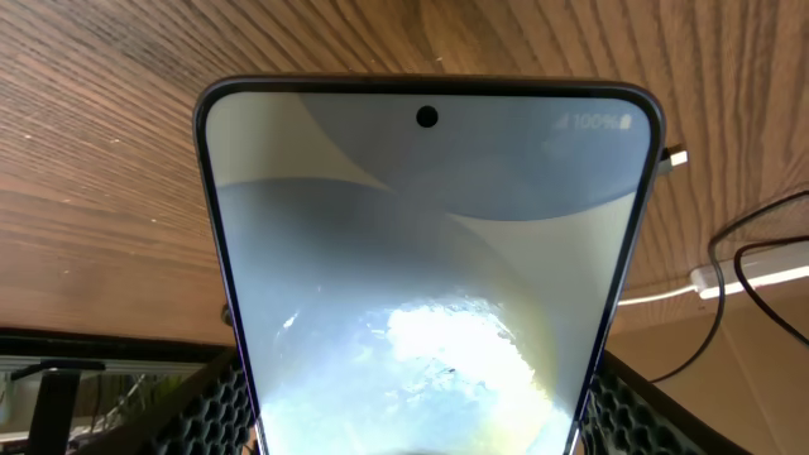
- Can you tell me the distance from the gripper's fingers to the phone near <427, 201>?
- 4.7 cm.
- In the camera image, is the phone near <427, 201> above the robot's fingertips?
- Yes.
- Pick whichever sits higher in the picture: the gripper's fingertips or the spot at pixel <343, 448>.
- The gripper's fingertips.
